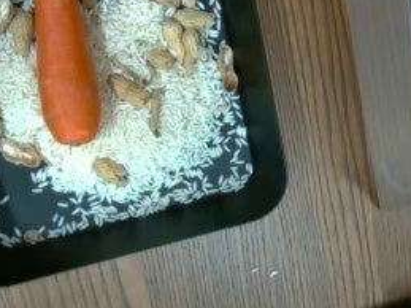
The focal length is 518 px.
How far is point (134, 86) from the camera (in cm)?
29.5
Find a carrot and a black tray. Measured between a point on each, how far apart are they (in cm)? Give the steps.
Carrot: at (62, 31), depth ≈ 26.7 cm
Black tray: at (3, 246), depth ≈ 30.5 cm
Offset in the image plane ≈ 12.5 cm
Depth offset = 30.5 - 26.7 = 3.8 cm
Distance = √(offset in the image plane² + depth offset²) = √(12.5² + 3.8²) = 13.1 cm
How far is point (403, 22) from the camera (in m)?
0.249
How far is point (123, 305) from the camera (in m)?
0.332
